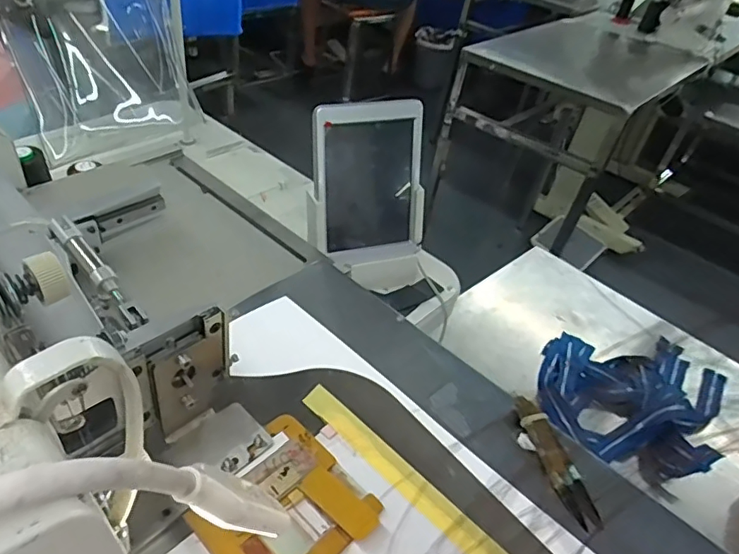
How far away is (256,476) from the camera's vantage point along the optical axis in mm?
398

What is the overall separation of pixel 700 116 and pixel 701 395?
1.917m

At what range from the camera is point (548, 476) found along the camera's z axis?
0.453 meters

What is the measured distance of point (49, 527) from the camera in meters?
0.121

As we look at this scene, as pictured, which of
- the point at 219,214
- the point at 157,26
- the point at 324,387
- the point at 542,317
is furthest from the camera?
the point at 542,317

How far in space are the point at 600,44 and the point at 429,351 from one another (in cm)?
206.8

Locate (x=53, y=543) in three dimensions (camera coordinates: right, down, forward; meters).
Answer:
(-0.077, 0.065, 0.125)

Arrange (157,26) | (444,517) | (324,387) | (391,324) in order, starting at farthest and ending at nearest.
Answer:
(157,26) > (391,324) > (324,387) > (444,517)

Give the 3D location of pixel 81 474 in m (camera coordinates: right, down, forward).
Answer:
(-0.072, 0.050, 0.128)

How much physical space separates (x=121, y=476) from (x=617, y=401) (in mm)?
867

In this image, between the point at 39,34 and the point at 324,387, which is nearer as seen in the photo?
the point at 324,387

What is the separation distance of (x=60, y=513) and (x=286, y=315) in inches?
16.35

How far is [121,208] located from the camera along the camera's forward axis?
0.551 metres

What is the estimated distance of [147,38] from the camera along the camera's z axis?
0.872 m

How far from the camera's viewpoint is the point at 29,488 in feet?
0.383

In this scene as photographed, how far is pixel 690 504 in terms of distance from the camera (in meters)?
0.774

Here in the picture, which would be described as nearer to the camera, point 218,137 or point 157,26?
point 157,26

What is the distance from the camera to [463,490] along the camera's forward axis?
0.429 metres

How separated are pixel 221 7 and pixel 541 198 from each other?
1.505m

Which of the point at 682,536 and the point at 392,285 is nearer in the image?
the point at 682,536

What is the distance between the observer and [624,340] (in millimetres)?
996

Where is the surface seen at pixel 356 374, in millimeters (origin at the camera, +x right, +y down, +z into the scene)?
(-14, 88, 494)

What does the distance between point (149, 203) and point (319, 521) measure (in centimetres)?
36.8
